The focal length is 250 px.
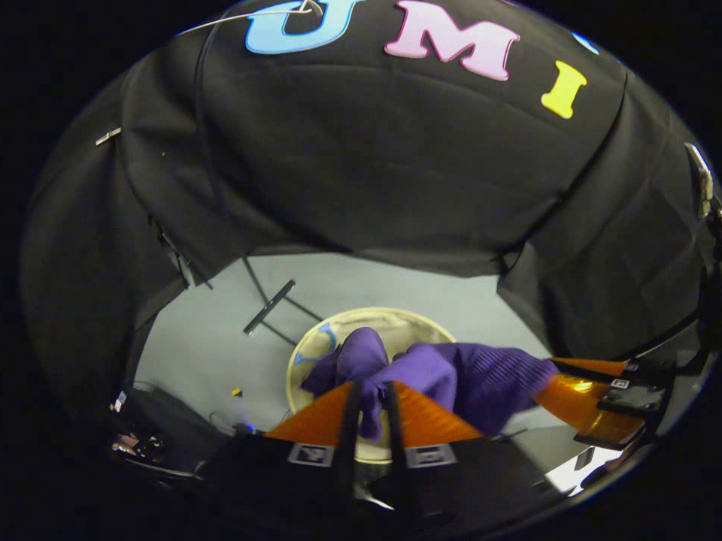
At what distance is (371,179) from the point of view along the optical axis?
24.18 inches

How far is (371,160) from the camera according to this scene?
55.6 cm

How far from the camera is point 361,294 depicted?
1032mm

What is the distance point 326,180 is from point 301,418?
0.662 meters

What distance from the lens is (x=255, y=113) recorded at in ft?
1.506

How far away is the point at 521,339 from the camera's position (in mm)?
1011

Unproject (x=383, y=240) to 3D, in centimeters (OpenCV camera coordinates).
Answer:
(7.7, -12.1, 83.0)

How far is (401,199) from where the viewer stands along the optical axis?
66.0cm

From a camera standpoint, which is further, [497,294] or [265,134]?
[497,294]

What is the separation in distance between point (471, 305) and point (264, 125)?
3.923 feet

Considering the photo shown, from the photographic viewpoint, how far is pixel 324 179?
63.3 cm

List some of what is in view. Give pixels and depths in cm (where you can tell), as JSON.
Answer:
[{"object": "rack", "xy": [268, 306], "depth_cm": 90.9}, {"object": "purple ribbed garment", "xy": [451, 372]}, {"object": "round cream laundry hamper", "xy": [304, 353], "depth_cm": 39.4}]

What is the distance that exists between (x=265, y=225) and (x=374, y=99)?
2.074 ft

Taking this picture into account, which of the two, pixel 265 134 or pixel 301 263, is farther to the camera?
pixel 301 263

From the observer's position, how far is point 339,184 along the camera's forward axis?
2.101ft

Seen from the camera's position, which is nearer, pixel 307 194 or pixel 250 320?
pixel 307 194

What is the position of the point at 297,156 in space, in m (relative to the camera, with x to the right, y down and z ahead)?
(-0.178, -0.353, 0.575)

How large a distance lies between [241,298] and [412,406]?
3.219ft
